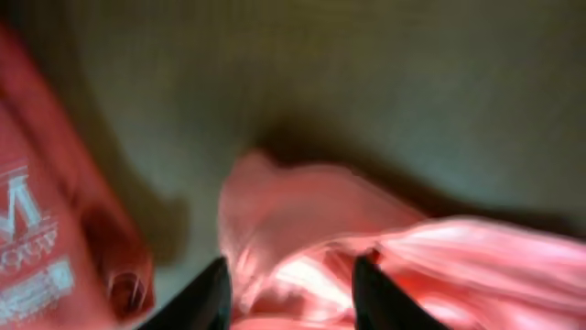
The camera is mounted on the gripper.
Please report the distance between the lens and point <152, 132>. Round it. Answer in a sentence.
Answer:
Point <152, 132> is at a depth of 16 centimetres.
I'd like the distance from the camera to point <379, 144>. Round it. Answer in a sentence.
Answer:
From where the picture was taken, point <379, 144> is about 17 centimetres away.
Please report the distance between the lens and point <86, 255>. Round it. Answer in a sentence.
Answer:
The distance from the camera to point <86, 255> is 16 centimetres.
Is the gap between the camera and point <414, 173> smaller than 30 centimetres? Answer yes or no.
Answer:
yes
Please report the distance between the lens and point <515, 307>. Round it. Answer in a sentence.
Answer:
Along the camera's viewing axis, point <515, 307> is 20 centimetres out.
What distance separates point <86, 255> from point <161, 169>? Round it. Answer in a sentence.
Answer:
The estimated distance from point <161, 169> to point <86, 255> is 6 centimetres.
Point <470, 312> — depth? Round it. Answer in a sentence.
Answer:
The camera is separated from point <470, 312> by 19 centimetres.
